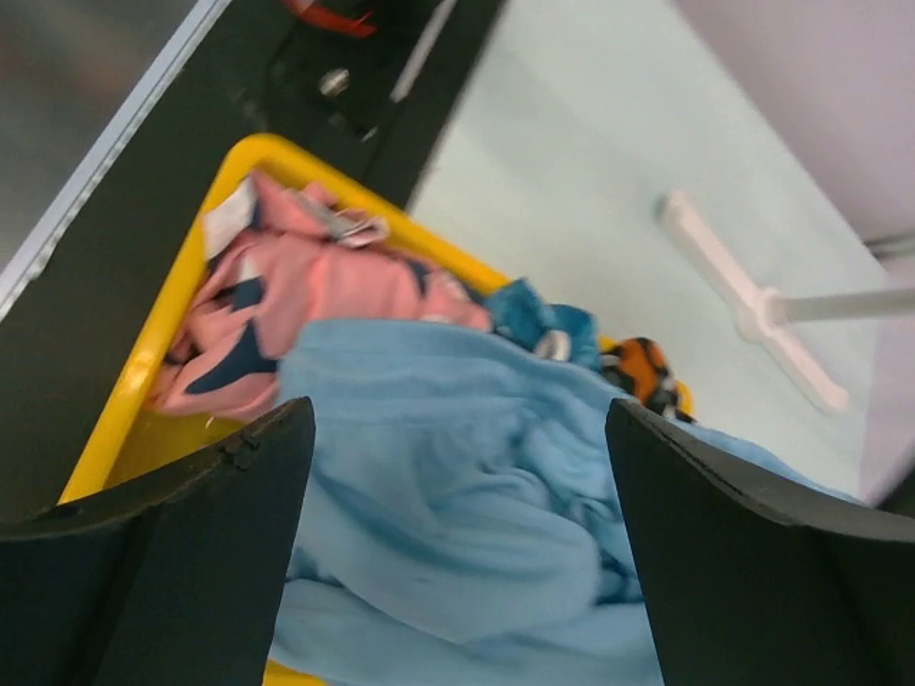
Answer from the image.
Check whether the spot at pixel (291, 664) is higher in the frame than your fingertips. Nope.
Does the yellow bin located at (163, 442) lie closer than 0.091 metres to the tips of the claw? Nope
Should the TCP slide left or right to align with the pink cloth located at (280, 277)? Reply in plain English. To grasp the pink cloth located at (280, 277), the jaws have to slide left.
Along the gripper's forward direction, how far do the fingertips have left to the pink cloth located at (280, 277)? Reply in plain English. For the fingertips to be even with the pink cloth located at (280, 277), the arm must advance 105 millimetres.
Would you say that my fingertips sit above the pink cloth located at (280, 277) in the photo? Nope.
